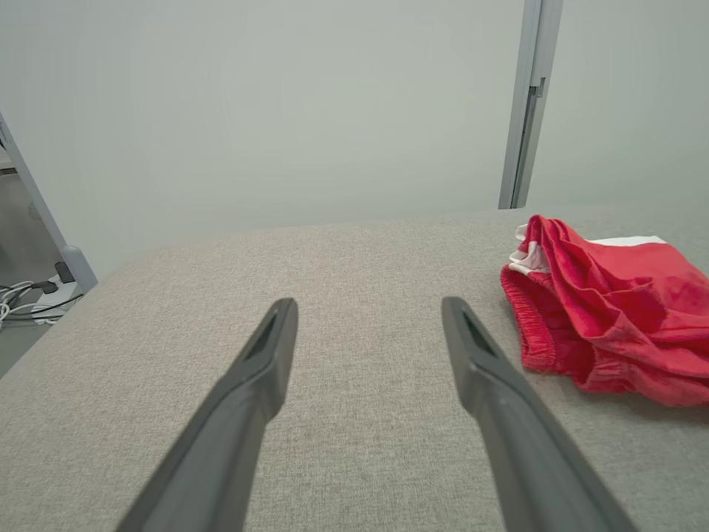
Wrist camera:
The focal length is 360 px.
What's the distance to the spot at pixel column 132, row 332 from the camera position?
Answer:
About 32.7 cm.
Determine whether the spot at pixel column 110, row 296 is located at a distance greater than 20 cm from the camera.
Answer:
Yep.
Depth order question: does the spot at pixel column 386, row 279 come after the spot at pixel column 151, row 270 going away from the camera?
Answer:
Nope.
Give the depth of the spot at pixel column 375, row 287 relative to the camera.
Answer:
About 33.7 cm.
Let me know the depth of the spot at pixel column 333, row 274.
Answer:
About 36.8 cm.
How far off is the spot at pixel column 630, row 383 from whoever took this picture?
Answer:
About 19.2 cm.
